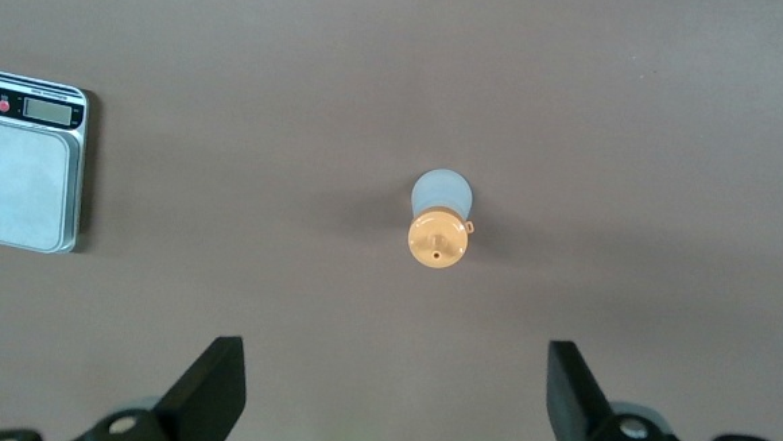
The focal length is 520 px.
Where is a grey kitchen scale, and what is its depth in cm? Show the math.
Position in the image: (34, 186)
Edge pixels: (44, 81), (44, 251)
Span in pixels = 251 - 81 = 170 px
Actual span ≈ 19.8 cm
Depth = focal length * actual span / span in pixels = 520 * 19.8 / 170 = 60.6 cm
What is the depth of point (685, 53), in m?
0.579
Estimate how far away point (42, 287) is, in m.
0.655
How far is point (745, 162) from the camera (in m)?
0.597
